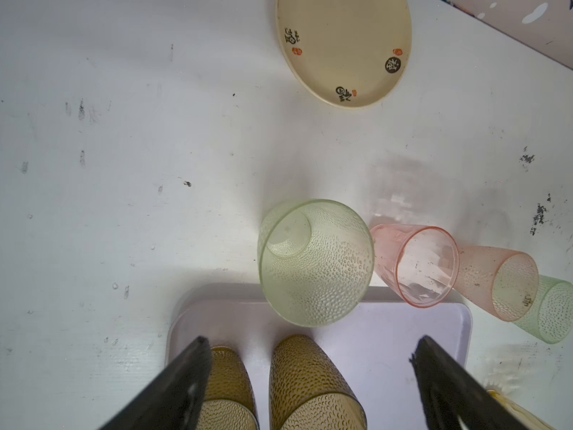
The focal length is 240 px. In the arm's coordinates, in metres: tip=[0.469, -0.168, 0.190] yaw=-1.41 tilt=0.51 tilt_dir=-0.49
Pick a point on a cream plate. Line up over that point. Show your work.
Cream plate: pixel (345, 41)
Where the gripper would land: (277, 284)
Gap right in the image ≈ 0.094 m
Gap up in the image ≈ 0.210 m
Image right, in the arm's axes = (cos(yaw), sin(yaw)) = (cos(-1.41), sin(-1.41)) = (0.160, -0.987)
Image up, in the arm's axes = (-sin(yaw), cos(yaw)) = (0.987, 0.160)
Move = gap right · image right + gap up · image up = 0.094 · (0.160, -0.987) + 0.210 · (0.987, 0.160) = (0.222, -0.059) m
New position = tip + move = (0.469, -0.168) + (0.222, -0.059) = (0.691, -0.227) m
Length of the move = √(0.222² + (-0.059)²) = 0.230 m
Lined up already (within 0.02 m)? 0.230 ≥ 0.02, so no
